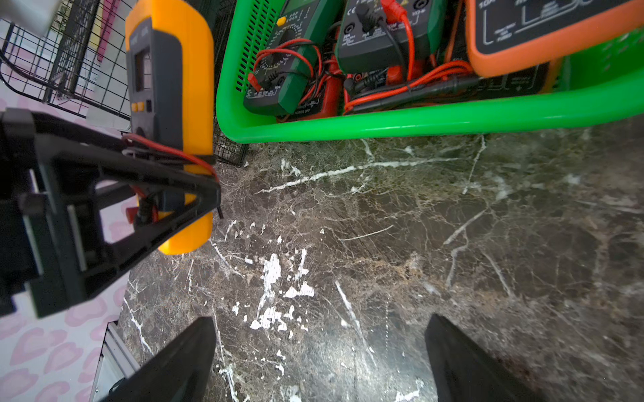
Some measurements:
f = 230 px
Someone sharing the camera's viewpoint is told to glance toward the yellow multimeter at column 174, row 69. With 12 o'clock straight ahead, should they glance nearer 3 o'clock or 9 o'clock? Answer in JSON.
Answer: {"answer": "9 o'clock"}
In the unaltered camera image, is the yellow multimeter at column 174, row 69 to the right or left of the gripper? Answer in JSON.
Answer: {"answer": "left"}
